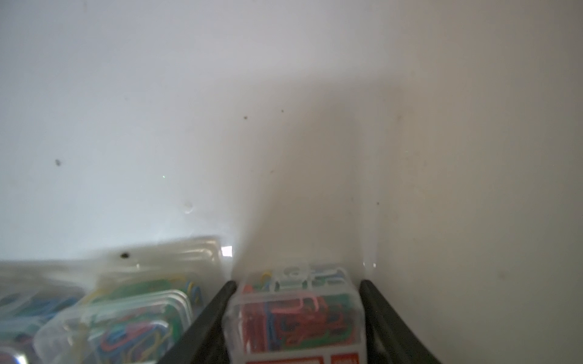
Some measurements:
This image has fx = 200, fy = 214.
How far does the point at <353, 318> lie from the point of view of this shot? 0.069 metres
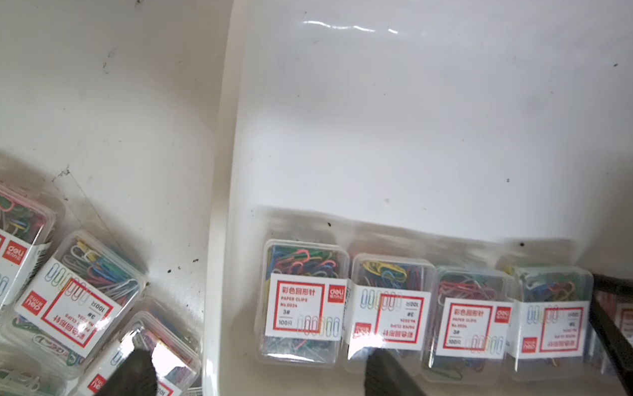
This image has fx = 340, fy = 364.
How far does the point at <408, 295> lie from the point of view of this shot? 0.220 metres
